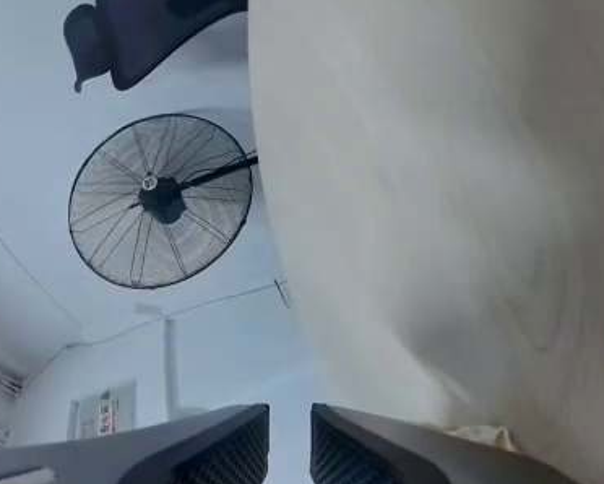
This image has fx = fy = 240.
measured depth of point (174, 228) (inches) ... 35.7
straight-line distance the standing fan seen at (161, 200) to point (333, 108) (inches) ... 36.8
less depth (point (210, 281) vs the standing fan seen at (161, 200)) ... standing fan seen at (161, 200)
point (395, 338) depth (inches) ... 5.5
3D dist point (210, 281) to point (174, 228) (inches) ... 25.0
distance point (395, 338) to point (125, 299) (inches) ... 65.6
